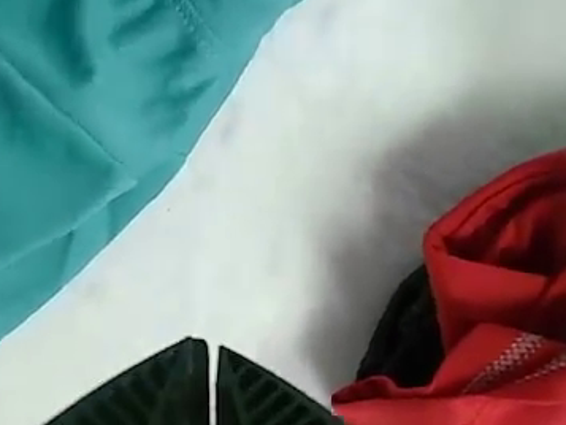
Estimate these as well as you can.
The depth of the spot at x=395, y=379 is 24.7 centimeters.
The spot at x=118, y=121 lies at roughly 23.1 centimeters from the camera.
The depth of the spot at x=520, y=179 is 22.9 centimeters.
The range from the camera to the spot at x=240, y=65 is 23.7 centimeters.
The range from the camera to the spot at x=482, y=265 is 22.1 centimeters.
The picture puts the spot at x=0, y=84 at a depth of 22.4 centimeters.
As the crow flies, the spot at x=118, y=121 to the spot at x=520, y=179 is 12.9 centimeters.
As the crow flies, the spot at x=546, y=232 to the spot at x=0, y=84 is 17.6 centimeters.
